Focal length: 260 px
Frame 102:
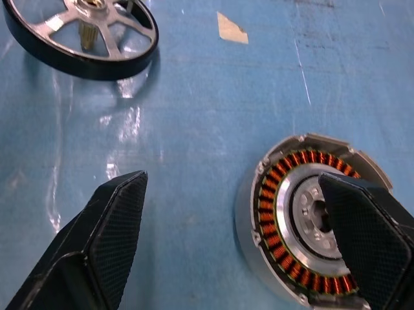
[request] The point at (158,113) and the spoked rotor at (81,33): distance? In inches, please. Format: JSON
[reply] {"answer_in": 2.6}
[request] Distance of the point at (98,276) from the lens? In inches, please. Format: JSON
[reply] {"answer_in": 2.4}
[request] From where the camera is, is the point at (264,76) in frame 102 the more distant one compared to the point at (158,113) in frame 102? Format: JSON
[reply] {"answer": true}
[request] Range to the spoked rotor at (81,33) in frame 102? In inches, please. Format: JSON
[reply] {"answer_in": 6.0}
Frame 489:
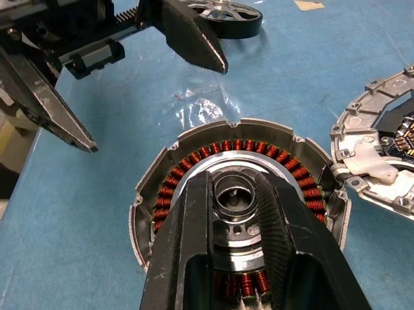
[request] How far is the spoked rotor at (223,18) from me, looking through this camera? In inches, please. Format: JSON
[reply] {"answer_in": 8.7}
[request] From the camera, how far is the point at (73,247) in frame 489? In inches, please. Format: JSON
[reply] {"answer_in": 5.6}
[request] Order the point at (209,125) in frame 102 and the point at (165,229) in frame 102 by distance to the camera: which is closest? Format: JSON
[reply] {"answer": "point at (165,229) in frame 102"}
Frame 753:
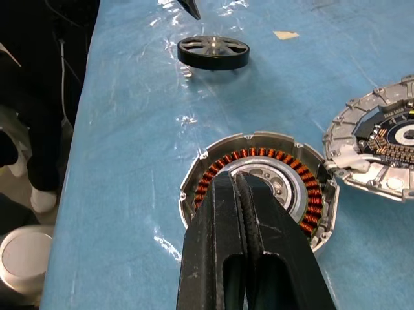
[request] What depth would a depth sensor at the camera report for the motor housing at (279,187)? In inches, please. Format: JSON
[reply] {"answer_in": 6.0}
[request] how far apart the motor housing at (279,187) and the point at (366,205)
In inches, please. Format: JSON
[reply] {"answer_in": 2.3}
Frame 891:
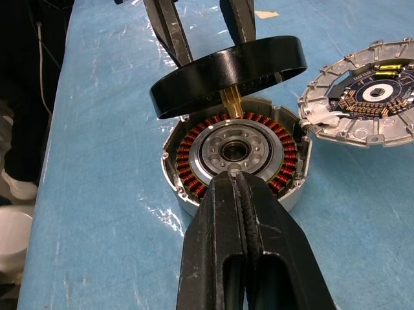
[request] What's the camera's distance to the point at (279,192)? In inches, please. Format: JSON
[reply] {"answer_in": 5.4}
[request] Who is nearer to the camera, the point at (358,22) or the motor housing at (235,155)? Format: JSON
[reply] {"answer": "motor housing at (235,155)"}
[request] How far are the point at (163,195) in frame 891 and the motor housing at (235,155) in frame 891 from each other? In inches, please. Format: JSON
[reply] {"answer_in": 2.3}
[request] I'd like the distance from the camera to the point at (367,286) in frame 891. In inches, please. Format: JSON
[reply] {"answer_in": 5.1}
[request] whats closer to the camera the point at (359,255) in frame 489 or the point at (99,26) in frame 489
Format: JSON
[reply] {"answer": "point at (359,255) in frame 489"}
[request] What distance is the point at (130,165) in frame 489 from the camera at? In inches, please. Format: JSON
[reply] {"answer_in": 6.7}
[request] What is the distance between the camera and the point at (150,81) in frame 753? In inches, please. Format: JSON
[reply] {"answer_in": 11.7}
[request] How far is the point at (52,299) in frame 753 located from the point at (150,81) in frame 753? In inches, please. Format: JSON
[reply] {"answer_in": 9.0}
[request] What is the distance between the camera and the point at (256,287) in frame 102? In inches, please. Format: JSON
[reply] {"answer_in": 5.6}
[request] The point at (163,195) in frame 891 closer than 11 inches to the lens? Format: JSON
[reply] {"answer": true}
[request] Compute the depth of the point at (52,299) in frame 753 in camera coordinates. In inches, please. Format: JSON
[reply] {"answer_in": 6.4}
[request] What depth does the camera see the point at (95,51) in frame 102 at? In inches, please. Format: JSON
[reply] {"answer_in": 6.3}
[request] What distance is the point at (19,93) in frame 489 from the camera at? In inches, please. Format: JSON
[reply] {"answer_in": 4.0}
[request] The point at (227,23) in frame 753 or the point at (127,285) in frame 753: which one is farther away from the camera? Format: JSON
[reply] {"answer": "point at (227,23) in frame 753"}
